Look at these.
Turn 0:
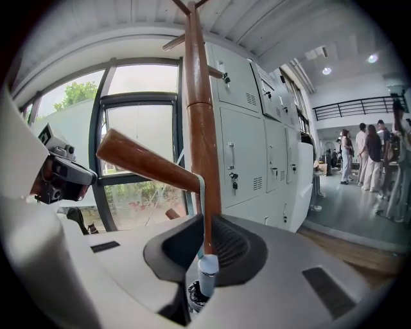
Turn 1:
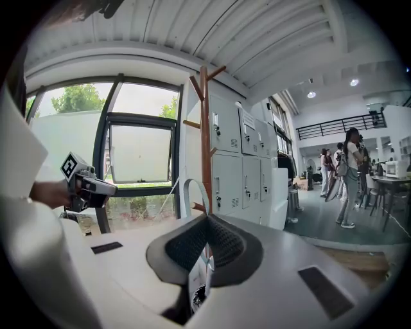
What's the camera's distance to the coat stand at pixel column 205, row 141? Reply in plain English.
324 millimetres.

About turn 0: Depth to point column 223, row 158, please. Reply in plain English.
About 375 millimetres from the camera.

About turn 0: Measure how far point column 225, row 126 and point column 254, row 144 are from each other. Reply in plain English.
I get 185 millimetres.

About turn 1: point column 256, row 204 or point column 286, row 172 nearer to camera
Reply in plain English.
It's point column 256, row 204.

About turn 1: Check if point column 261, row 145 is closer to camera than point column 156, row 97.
Yes

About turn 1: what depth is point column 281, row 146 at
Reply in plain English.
Roughly 3774 millimetres from the viewpoint.

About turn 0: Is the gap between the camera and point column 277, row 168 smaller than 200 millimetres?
No

